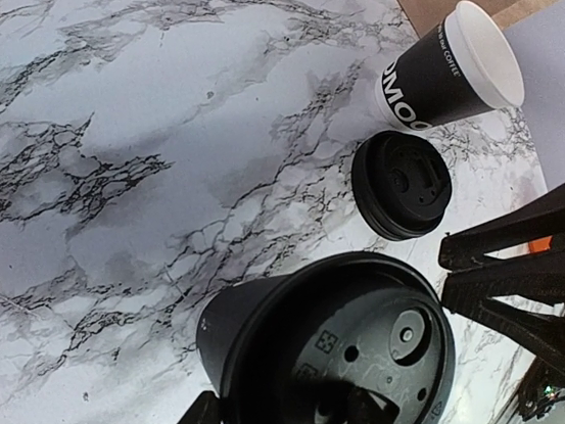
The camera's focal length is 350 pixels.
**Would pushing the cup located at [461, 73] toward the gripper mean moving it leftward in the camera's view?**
yes

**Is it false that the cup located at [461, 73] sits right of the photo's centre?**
no

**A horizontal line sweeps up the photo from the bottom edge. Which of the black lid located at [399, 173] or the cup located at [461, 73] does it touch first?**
the black lid

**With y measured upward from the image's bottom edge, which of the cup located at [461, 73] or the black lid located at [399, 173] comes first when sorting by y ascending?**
the black lid

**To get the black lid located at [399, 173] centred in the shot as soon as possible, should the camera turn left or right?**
right

